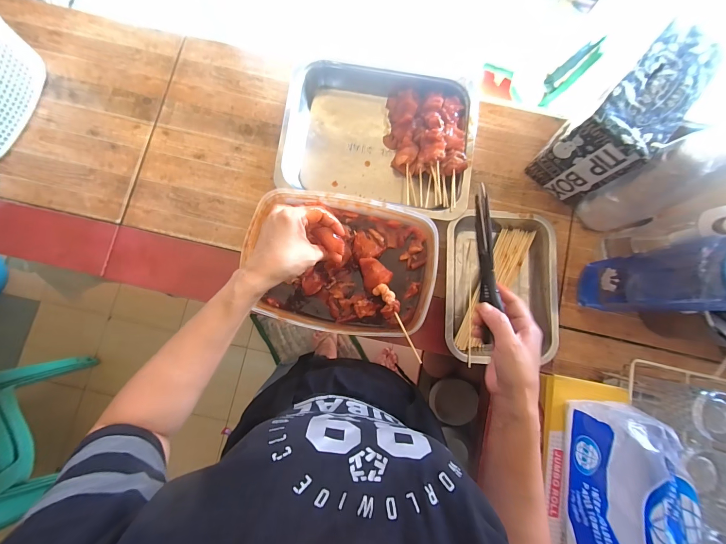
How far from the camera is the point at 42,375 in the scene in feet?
3.450

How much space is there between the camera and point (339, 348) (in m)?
1.319

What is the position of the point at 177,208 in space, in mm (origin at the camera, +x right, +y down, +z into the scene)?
(-338, -116, 583)

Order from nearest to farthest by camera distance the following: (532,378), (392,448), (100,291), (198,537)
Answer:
(198,537) → (392,448) → (532,378) → (100,291)

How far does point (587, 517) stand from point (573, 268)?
380mm

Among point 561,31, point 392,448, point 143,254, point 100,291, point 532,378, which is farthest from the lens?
point 100,291

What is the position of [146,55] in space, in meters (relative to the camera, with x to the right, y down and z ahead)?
(-0.415, -0.415, 0.613)

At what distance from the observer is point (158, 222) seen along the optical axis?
1.894ft

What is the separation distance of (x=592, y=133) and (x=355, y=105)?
39.5cm

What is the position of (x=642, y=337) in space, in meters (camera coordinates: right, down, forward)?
(0.500, 0.117, 0.574)

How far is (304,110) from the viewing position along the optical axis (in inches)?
23.22

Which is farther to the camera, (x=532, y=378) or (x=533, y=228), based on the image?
(x=533, y=228)

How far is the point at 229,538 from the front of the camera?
0.625 ft

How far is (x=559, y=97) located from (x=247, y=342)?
4.675 ft

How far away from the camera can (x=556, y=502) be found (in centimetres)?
42.9

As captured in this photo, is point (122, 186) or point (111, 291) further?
point (111, 291)

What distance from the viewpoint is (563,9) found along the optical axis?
96.2 cm

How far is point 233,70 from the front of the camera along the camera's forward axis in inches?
24.30

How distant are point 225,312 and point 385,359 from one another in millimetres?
1039

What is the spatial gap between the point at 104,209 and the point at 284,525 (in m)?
0.621

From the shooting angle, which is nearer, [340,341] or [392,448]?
[392,448]

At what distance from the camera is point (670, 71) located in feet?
1.476

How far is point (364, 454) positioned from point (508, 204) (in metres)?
0.527
